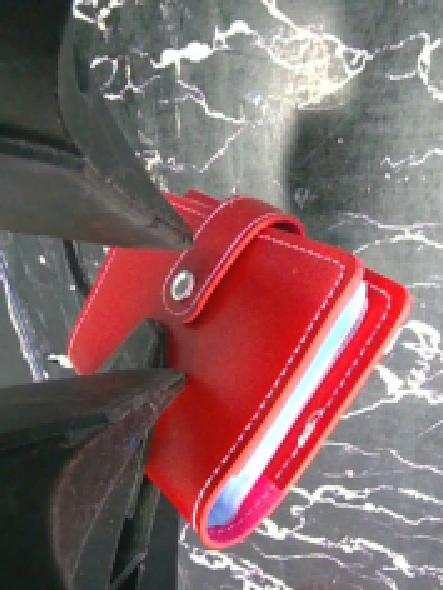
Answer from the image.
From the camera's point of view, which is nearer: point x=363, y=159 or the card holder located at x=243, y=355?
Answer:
The card holder located at x=243, y=355, it seems.
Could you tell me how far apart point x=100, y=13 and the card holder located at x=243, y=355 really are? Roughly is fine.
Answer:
roughly 0.24 meters
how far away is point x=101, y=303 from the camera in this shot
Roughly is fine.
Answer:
Close to 0.19 meters.
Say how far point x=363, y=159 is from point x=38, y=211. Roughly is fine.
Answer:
I'd say 0.20 meters.
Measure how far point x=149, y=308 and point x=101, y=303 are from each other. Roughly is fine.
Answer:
About 0.03 meters, straight-line.
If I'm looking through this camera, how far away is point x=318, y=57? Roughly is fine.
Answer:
About 0.25 meters.
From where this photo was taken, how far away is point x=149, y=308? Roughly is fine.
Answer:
Point x=149, y=308 sits about 0.17 meters away.
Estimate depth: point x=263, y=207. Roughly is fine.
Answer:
The camera is 0.15 meters from point x=263, y=207.
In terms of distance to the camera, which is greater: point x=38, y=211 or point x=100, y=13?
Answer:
It's point x=100, y=13.
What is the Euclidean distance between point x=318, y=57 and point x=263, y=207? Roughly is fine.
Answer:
roughly 0.14 meters
